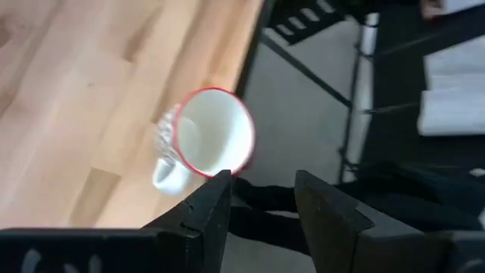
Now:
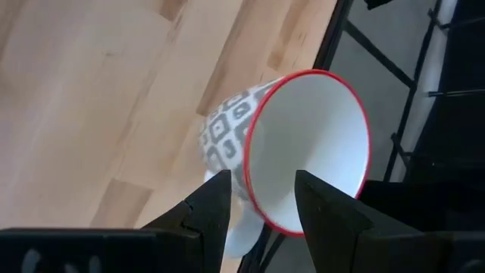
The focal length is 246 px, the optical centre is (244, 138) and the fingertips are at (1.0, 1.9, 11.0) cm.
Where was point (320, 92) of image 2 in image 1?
[218, 102]
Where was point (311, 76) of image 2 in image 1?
[208, 91]
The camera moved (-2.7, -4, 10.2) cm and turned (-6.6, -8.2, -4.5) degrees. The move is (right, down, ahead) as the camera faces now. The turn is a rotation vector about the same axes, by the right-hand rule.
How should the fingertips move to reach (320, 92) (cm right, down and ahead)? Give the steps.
In image 1: (218, 102)
Lens distortion: small
Corrected for the turn = (218, 102) rotated by (6.6, 8.2, 4.5) degrees = (257, 72)
Parallax in x = 257 - 320 = -63 px
Pixels from centre = 257 - 244 = 13 px
Depth = (focal length * move right - pixels from centre * move ahead) / parallax = (246 * (-2.7) - 13 * 10.2) / (-63) = (-664.2 - 132.6) / (-63) = -796.8 / (-63) = 12.6 cm
Right of the camera = (x - centre x) * depth / focal length = (320 - 244) * 12.6 / 246 = 3.9 cm
Down from the camera = (y - centre y) * depth / focal length = (92 - 138) * 12.6 / 246 = -2.4 cm
From the fingertips = (right, down, depth) - fingertips = (3.9, -2.4, 12.6) - (1.0, 1.9, 11.0) = (2.9, -4.3, 1.6) cm
Between the fingers? no
